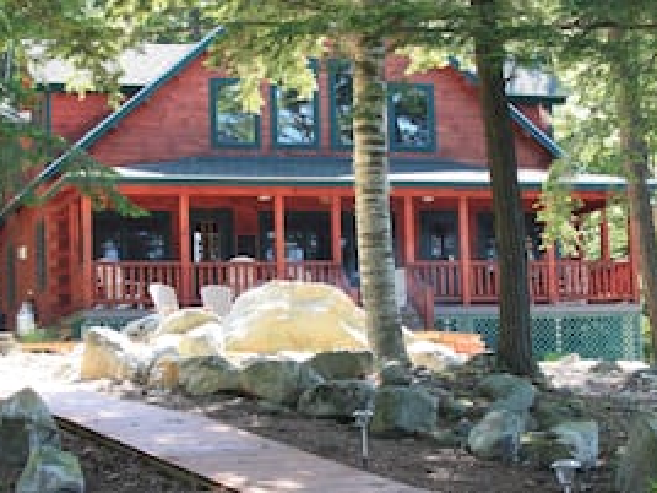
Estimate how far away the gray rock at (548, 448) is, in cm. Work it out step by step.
Endpoints: (518, 454), (571, 454)
Real size ≈ 33.8 cm
Size in the image = 571 - 518 = 53 px
Focal length ≈ 1160 px
Depth = focal length × real size / size in the image = 1160 × 33.8 / 53 = 739.8 cm
